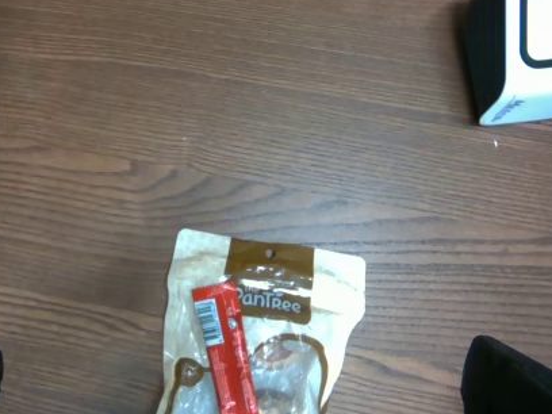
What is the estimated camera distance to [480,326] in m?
0.379

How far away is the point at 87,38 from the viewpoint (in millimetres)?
378

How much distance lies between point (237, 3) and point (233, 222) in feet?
0.669

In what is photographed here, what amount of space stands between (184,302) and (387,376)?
0.566ft

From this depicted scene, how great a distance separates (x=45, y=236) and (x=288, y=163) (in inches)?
8.40

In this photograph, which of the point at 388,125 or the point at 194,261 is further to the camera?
the point at 388,125

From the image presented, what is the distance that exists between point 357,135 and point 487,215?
129 millimetres

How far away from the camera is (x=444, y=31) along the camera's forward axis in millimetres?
421

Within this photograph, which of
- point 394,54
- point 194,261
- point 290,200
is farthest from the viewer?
point 394,54

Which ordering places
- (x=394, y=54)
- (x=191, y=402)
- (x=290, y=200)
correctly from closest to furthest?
(x=191, y=402), (x=290, y=200), (x=394, y=54)

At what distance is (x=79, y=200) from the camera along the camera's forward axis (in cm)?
35.3

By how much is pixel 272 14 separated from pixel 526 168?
263 mm

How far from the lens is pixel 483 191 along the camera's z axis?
39.9 centimetres

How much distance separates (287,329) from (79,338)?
16.5cm

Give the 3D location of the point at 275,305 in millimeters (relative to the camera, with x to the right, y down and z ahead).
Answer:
(-1, 74, 333)

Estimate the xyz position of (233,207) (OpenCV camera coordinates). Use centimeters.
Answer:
(-3.7, 0.1, 36.9)

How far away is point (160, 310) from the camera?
346 millimetres

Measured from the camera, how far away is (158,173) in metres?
0.366

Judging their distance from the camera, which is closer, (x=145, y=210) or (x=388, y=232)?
(x=145, y=210)

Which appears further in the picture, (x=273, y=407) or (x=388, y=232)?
(x=388, y=232)

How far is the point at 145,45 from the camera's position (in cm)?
38.4

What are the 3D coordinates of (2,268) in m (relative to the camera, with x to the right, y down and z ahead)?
(-0.224, 0.050, 0.335)

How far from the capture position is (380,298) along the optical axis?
1.219 ft
